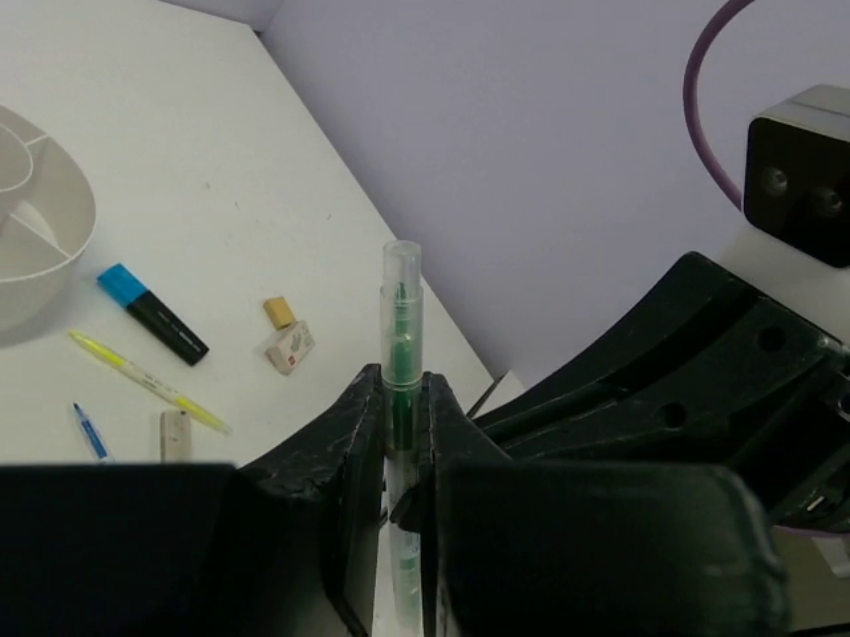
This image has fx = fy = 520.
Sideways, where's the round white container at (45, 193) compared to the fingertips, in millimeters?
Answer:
left: 275 mm
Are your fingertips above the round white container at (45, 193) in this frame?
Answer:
no
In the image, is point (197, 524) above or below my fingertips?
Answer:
below
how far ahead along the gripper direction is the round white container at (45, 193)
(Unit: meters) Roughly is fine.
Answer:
0.23 m
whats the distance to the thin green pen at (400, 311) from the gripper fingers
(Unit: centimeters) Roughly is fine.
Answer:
4 cm
